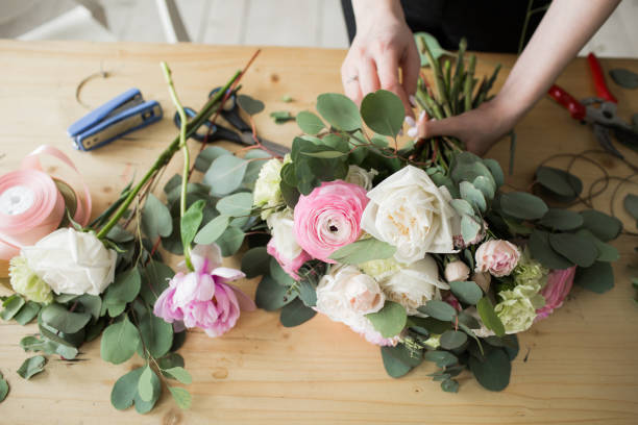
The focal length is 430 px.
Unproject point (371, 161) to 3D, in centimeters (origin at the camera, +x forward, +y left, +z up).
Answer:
(59, -7, 7)

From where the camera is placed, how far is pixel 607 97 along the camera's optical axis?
35.4 inches

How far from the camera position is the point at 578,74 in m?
0.95

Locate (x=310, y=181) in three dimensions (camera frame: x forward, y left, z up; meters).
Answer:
(0.49, 0.01, 0.04)

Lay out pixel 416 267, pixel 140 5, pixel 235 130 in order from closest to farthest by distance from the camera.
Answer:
pixel 416 267 < pixel 235 130 < pixel 140 5

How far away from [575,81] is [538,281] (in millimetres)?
576

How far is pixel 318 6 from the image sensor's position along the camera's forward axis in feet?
6.84

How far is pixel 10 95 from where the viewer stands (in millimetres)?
856

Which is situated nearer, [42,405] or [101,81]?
[42,405]

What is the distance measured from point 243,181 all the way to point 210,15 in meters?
1.66

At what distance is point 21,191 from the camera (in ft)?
2.16

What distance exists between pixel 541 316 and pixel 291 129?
0.55 m

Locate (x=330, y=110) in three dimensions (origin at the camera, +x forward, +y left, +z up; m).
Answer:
(0.57, -0.02, 0.13)

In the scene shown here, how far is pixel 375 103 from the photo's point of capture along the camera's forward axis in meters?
0.53

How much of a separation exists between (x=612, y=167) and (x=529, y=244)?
1.26 ft

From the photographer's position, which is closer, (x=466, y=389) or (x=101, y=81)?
(x=466, y=389)

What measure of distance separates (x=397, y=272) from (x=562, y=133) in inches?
23.3

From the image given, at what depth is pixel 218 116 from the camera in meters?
0.87

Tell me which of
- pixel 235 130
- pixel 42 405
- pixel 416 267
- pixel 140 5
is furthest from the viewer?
pixel 140 5

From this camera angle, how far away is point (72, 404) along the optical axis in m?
0.61

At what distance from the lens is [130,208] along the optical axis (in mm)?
739

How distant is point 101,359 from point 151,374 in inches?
3.7

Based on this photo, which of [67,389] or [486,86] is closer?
[67,389]
